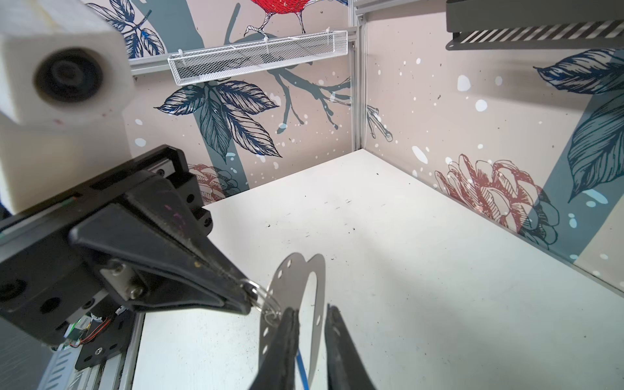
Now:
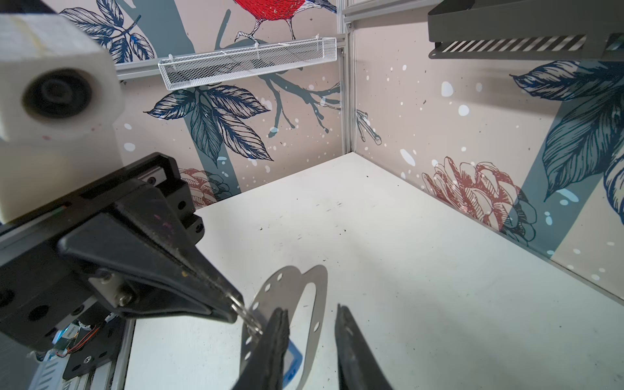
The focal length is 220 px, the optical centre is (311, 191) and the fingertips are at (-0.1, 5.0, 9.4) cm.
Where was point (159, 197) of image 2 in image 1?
[169, 188]
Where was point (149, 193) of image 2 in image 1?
[159, 184]
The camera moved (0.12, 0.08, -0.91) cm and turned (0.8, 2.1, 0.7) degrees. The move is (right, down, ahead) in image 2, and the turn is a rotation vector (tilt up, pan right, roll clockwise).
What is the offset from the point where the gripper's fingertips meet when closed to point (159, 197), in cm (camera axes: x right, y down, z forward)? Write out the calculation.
In image 1: (169, 188)
Lens distortion: small
Corrected for the turn = (169, 188) rotated by (-0.8, -2.1, -0.7) degrees = (157, 193)
Parallax in y = 193 - 197 = -4 px, too small to triangulate
Depth ≈ 12.1 cm
Right of the camera = (x - centre x) * depth / focal length = (159 - 311) * 12.1 / 220 = -8.4 cm
Down from the camera = (y - centre y) * depth / focal length = (197 - 191) * 12.1 / 220 = 0.3 cm
Offset = (right, down, depth) - fingertips = (-8.4, 0.3, 12.1) - (-0.1, 5.0, 9.4) = (-8.3, -4.7, 2.7) cm
Is that point where the fingertips would close? no
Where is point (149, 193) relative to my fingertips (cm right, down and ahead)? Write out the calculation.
In image 1: (159, 184)
Lens distortion: small
Corrected for the turn = (159, 184) rotated by (-0.8, -2.1, -0.7) degrees = (147, 189)
Parallax in y = 189 - 193 = -4 px, too small to triangulate
Depth ≈ 12.1 cm
Right of the camera = (x - centre x) * depth / focal length = (149 - 311) * 12.1 / 220 = -8.9 cm
Down from the camera = (y - centre y) * depth / focal length = (193 - 191) * 12.1 / 220 = 0.1 cm
Offset = (right, down, depth) - fingertips = (-8.9, 0.1, 12.1) - (-0.1, 5.0, 9.4) = (-8.8, -4.9, 2.7) cm
Is that point where the fingertips would close? no
